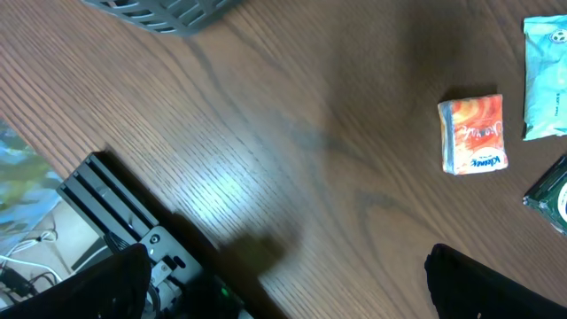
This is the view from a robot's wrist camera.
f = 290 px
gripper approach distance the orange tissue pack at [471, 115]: 7.5in
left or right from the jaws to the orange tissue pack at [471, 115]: Right
